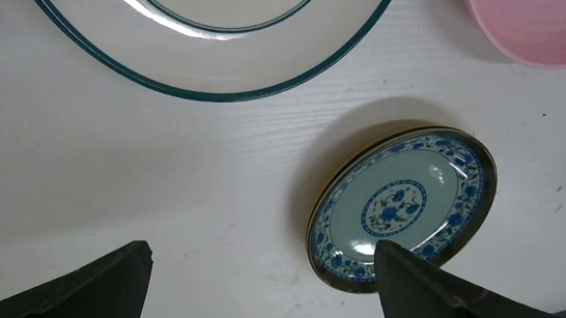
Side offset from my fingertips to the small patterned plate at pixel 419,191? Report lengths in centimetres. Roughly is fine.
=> 11 cm right
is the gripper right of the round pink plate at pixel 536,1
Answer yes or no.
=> no
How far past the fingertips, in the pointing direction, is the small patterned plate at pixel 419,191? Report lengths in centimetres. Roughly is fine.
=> roughly 12 cm
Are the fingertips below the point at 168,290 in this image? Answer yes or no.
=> no
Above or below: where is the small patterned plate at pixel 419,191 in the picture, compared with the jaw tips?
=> above
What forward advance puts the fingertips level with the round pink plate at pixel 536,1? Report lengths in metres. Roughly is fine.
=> roughly 0.17 m
